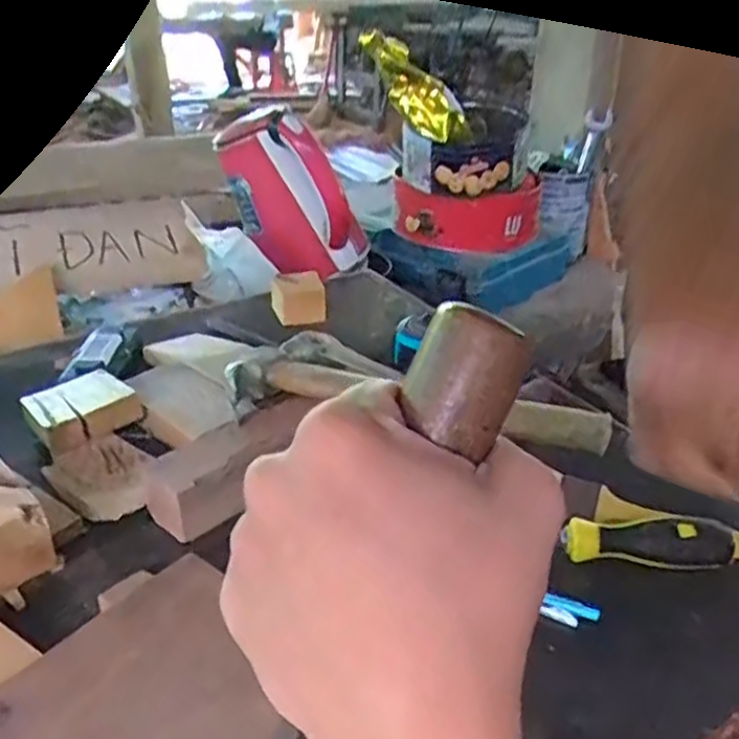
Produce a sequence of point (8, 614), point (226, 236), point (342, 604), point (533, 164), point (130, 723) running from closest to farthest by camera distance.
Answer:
point (342, 604)
point (130, 723)
point (8, 614)
point (226, 236)
point (533, 164)

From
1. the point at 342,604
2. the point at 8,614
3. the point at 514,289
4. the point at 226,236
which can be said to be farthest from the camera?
the point at 514,289

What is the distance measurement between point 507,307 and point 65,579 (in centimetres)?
86.9

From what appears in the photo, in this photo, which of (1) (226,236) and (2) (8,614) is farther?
(1) (226,236)

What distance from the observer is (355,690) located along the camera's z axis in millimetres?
175

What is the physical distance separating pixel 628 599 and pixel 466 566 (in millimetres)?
346

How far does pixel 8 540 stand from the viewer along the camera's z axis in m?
0.405

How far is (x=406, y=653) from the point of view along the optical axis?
0.570 feet

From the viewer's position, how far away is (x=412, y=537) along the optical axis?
0.182 meters

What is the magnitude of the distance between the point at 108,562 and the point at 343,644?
32.9 cm

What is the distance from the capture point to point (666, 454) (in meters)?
0.302

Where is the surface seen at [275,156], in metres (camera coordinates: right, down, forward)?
(-0.112, -0.255, 0.877)

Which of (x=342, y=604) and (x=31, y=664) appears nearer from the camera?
(x=342, y=604)

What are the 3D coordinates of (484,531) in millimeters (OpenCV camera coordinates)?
(30, 42, 190)

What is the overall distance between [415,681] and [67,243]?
797mm

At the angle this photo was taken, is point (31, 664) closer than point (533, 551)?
No

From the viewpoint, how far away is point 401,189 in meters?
1.019

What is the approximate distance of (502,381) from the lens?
20.7 cm

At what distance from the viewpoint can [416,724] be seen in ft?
0.556

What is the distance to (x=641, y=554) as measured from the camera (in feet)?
1.517

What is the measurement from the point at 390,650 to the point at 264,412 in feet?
1.246

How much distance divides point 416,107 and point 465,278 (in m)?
0.241

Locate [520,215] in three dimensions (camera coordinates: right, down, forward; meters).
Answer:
(0.206, -0.211, 1.000)
